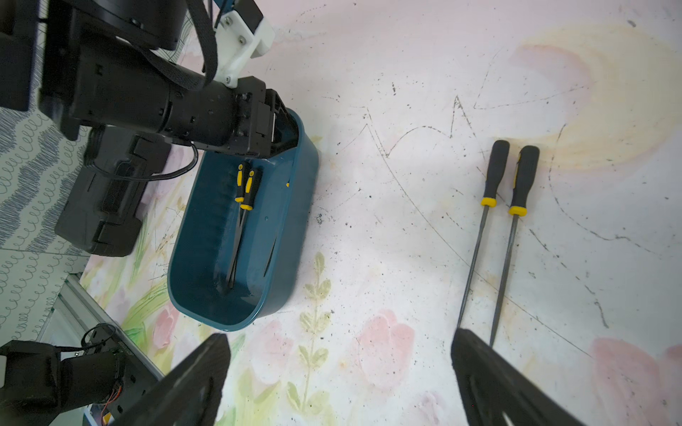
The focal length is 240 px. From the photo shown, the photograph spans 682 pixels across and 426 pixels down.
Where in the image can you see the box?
(295, 228)

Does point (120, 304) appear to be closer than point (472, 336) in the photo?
No

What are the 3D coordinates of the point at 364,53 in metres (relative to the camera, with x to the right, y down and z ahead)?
(0.040, -0.214, 0.354)

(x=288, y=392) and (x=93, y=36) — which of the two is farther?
(x=288, y=392)

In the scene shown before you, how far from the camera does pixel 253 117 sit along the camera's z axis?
0.738 feet

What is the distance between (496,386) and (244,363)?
1.022ft

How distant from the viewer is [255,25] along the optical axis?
0.777 ft

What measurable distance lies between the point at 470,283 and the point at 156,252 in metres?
0.499

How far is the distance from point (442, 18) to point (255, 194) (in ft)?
1.117

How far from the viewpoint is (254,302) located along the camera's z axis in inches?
12.33

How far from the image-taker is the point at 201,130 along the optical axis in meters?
0.210

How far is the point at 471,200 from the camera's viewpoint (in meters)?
0.243

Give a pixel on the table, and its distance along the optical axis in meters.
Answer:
[369, 184], 0.295 meters

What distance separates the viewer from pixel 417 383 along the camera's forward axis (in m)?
0.221

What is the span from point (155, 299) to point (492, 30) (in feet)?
1.984

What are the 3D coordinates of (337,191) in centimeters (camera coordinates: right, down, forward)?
(0.0, -2.1, 31.1)

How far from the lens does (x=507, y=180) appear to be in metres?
0.235

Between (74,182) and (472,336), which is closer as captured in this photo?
(472,336)

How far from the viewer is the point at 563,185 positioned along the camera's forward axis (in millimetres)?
216
